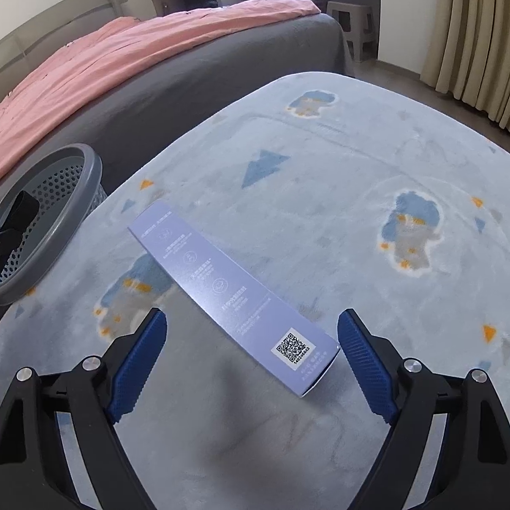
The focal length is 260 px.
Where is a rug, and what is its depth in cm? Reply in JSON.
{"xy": [378, 151], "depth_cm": 23.5}
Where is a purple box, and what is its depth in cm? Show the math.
Position in the image: (226, 291)
Endpoints: (211, 318), (248, 273)
Apparent span = sqrt((248 - 211)^2 + (318 - 273)^2) = 58 px
Physical span: about 3.0 cm
Distance from the camera = focal length * physical span / apparent span = 260 * 3.0 / 58 = 13.4 cm
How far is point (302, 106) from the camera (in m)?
0.29
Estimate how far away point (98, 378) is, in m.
0.06
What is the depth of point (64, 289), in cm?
19.4
